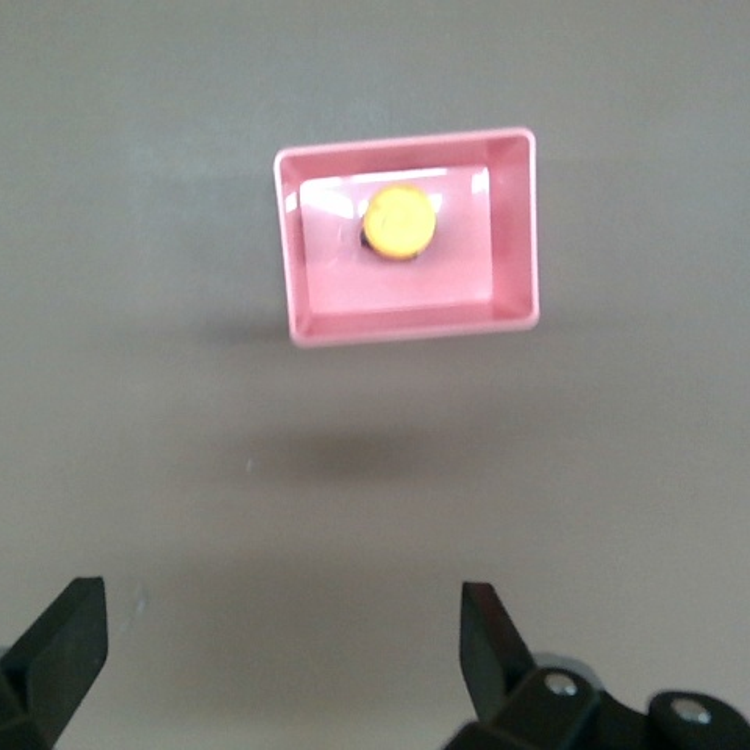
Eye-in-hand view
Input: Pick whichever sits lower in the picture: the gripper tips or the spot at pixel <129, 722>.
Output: The spot at pixel <129, 722>.
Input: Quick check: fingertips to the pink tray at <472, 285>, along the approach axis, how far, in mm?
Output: 262 mm.
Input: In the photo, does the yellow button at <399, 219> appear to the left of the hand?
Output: No.
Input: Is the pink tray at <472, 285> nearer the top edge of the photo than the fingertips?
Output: Yes.
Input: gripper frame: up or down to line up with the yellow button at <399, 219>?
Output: Up.
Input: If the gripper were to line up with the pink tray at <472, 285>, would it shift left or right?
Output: Right.
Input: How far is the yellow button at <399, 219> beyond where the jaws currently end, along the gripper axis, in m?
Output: 0.18 m.
